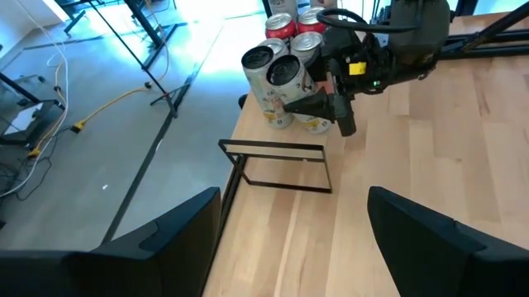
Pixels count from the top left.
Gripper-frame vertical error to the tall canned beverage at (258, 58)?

up: 5.0 cm

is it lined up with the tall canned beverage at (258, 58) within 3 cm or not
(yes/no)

no

